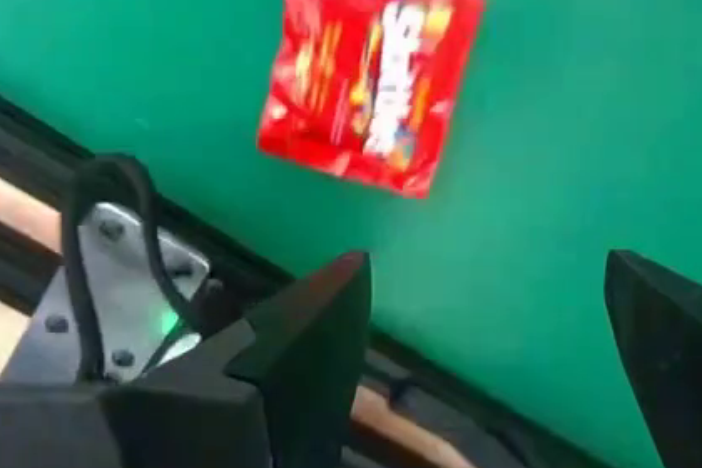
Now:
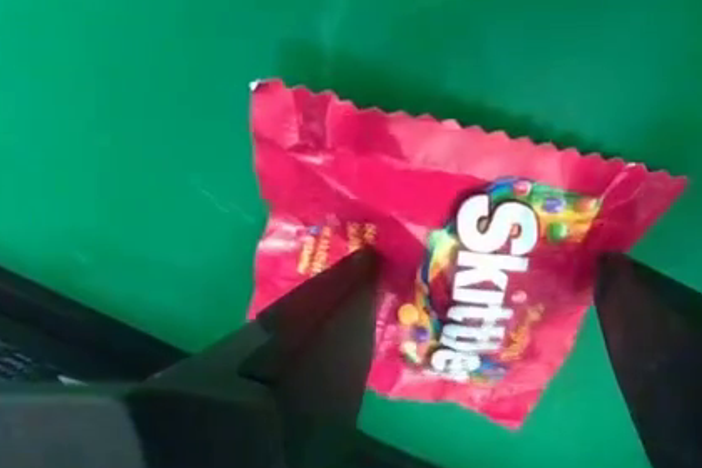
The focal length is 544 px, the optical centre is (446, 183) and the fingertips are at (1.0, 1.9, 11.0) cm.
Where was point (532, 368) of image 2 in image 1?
[428, 136]
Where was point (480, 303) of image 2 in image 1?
[395, 72]
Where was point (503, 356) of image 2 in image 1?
[412, 123]
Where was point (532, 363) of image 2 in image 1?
[428, 132]
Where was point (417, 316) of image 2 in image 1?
[361, 96]
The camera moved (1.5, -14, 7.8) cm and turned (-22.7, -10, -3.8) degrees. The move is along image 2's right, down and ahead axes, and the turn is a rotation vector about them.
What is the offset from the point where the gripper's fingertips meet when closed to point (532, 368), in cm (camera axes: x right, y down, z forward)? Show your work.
Match in image 1: (428, 136)
Lens distortion: small
Corrected for the turn = (428, 136) rotated by (22.7, 10, 3.8) degrees = (540, -102)
Shift in y = -102 − 368 = -470 px
Pixels from centre = -102 − 183 = -285 px
Depth = (focal length × move down − pixels from centre × move ahead) ÷ shift = (544 × (-14) − (-285) × 7.8) ÷ (-470) = (-7616 − (-2223)) ÷ (-470) = -5393 ÷ (-470) = 11.5 cm
Right of the camera = (x − centre x) × depth ÷ focal length = (532 − 446) × 11.5 ÷ 544 = 1.8 cm
Down from the camera = (y − centre y) × depth ÷ focal length = (368 − 183) × 11.5 ÷ 544 = 3.9 cm
From the fingertips = (right, down, depth) − fingertips = (1.8, 3.9, 11.5) − (1.0, 1.9, 11.0) = (0.8, 2.0, 0.5) cm
Between the fingers? no
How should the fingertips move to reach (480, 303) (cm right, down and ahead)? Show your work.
Match in image 1: (395, 72)
Lens distortion: small
Corrected for the turn = (395, 72) rotated by (22.7, 10, 3.8) degrees = (508, -188)
Shift in y = -188 − 303 = -491 px
Pixels from centre = -188 − 183 = -371 px
Depth = (focal length × move down − pixels from centre × move ahead) ÷ shift = (544 × (-14) − (-371) × 7.8) ÷ (-491) = (-7616 − (-2893.8)) ÷ (-491) = -4722.2 ÷ (-491) = 9.6 cm
Right of the camera = (x − centre x) × depth ÷ focal length = (480 − 446) × 9.6 ÷ 544 = 0.6 cm
Down from the camera = (y − centre y) × depth ÷ focal length = (303 − 183) × 9.6 ÷ 544 = 2.1 cm
From the fingertips = (right, down, depth) − fingertips = (0.6, 2.1, 9.6) − (1.0, 1.9, 11.0) = (-0.4, 0.2, -1.4) cm
Between the fingers? yes
